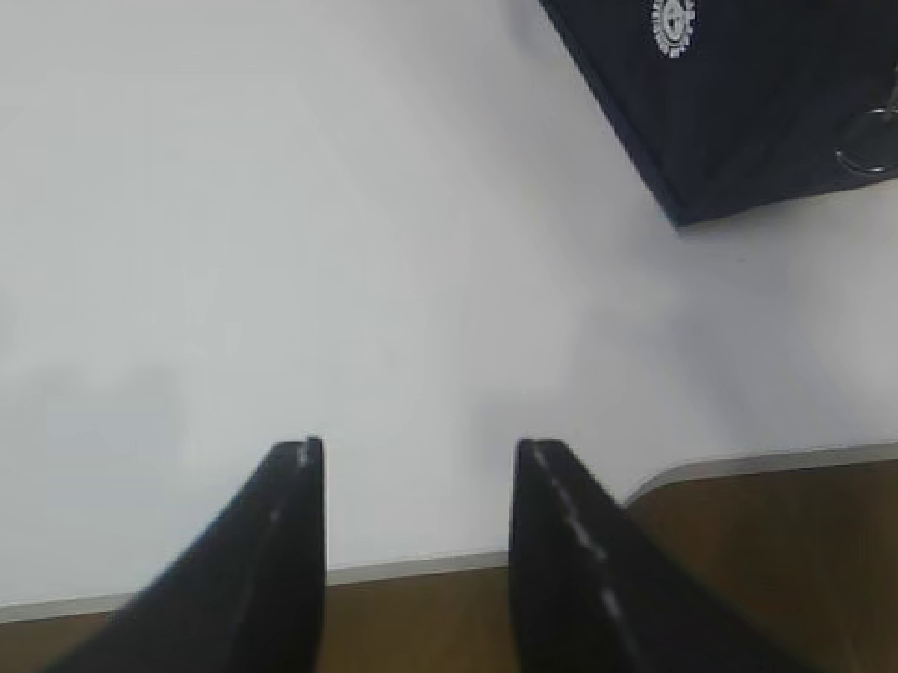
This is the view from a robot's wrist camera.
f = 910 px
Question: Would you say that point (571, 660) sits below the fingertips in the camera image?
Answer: Yes.

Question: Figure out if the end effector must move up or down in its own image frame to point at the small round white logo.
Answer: Shift up, then it points at the small round white logo.

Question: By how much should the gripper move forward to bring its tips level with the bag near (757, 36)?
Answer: 9.0 in or so.

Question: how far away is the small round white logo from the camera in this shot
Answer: Somewhere near 14.2 in.

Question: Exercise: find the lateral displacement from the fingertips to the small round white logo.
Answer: Should be 3.9 in to the right.

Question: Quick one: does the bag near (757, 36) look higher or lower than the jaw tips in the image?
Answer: In the image, the bag near (757, 36) appears higher than the jaw tips.

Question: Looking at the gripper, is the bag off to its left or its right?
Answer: right

